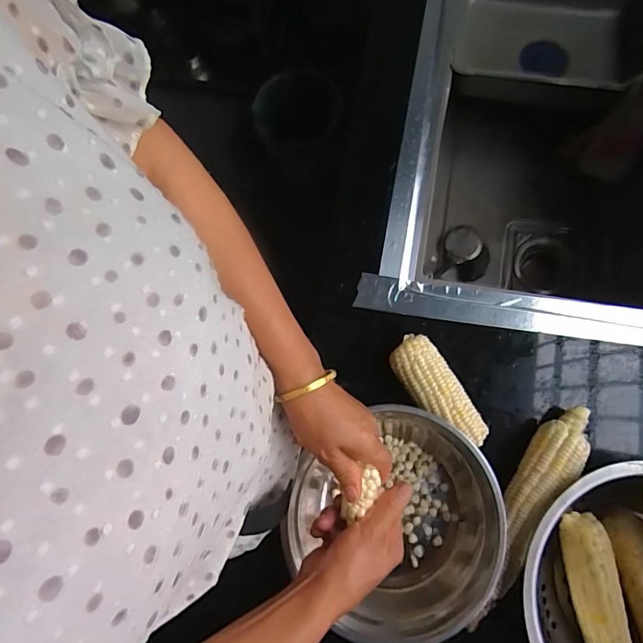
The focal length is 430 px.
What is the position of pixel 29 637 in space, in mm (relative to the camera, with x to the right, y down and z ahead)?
(-88, 96, 143)

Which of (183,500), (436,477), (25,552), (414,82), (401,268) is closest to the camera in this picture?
(25,552)

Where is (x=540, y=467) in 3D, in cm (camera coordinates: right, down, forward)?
(24.2, 15.9, 46.6)

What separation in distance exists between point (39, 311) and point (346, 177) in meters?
1.24

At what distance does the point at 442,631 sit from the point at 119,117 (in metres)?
0.52

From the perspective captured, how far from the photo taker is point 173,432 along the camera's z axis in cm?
19.6

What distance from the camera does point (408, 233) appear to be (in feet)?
1.93

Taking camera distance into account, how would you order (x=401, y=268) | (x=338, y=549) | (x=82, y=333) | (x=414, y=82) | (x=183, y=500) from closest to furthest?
(x=82, y=333), (x=183, y=500), (x=338, y=549), (x=401, y=268), (x=414, y=82)

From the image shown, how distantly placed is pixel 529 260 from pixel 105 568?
83.7 cm

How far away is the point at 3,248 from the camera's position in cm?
14.7

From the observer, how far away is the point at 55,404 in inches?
6.14

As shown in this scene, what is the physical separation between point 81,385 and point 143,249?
0.06 meters

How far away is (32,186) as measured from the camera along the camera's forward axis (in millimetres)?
156

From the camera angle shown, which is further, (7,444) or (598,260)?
(598,260)

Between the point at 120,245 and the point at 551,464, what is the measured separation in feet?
1.55

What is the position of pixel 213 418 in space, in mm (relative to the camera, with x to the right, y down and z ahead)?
(-55, 50, 230)

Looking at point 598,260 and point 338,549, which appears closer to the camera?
point 338,549

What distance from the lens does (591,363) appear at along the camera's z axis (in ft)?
1.73

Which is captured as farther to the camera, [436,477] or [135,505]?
[436,477]

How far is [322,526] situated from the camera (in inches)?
15.98

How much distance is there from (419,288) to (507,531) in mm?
294

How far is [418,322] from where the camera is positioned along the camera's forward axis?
0.56 metres

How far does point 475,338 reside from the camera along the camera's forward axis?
54.6 cm
